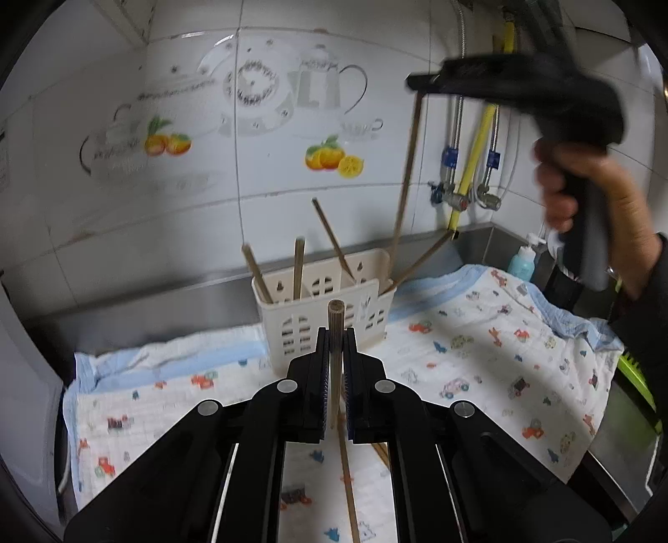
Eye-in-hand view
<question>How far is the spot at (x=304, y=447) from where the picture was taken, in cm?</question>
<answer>25.6</answer>
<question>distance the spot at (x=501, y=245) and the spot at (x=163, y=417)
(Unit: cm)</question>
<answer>82.6</answer>
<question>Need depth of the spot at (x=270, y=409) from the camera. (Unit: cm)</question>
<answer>6.7</answer>
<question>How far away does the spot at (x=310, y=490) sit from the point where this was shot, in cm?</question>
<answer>20.7</answer>
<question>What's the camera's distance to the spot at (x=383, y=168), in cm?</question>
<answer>41.1</answer>
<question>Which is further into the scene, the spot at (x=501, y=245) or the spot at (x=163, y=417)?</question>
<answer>spot at (x=501, y=245)</answer>
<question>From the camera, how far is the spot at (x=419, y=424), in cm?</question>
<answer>6.1</answer>
